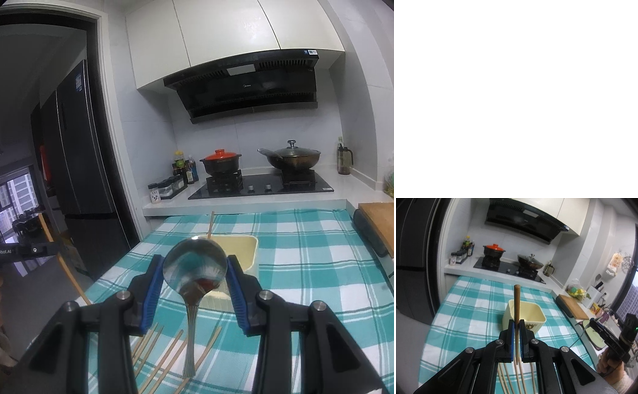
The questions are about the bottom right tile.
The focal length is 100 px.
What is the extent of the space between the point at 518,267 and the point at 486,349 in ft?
3.93

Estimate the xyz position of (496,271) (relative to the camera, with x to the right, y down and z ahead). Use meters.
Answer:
(-0.182, -0.220, 0.836)

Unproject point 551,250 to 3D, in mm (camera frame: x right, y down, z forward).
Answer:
(509, -676, 1267)

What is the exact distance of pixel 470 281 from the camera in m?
0.66

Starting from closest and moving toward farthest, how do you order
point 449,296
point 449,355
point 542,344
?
point 542,344 → point 449,355 → point 449,296

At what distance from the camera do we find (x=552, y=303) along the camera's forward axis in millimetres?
817

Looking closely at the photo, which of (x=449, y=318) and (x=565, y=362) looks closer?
(x=565, y=362)

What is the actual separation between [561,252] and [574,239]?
0.954ft

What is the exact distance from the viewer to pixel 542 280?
1.07m

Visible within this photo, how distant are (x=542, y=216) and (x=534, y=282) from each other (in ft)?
2.31

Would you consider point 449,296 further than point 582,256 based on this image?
No

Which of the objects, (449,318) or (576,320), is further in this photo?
(576,320)

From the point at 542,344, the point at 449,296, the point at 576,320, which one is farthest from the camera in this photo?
the point at 576,320

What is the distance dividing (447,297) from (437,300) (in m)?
0.41

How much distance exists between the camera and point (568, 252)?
1029mm

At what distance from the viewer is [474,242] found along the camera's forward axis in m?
1.01

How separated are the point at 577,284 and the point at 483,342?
107.5cm

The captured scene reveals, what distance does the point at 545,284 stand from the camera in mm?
1005

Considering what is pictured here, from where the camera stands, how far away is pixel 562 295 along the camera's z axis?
2.769ft

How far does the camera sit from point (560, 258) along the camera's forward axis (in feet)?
3.84

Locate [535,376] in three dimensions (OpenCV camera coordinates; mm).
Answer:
(74, 312, 273)

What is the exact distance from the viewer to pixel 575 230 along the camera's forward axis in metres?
0.79

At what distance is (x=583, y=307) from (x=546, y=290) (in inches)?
18.56
